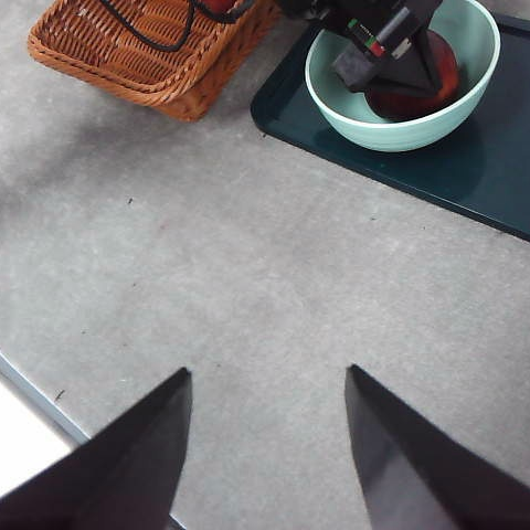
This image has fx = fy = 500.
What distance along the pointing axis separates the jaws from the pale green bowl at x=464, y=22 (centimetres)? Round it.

26

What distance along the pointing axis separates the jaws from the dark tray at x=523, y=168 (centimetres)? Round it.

22

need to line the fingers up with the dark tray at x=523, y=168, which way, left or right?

right

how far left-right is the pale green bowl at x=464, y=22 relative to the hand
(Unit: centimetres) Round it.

13 right

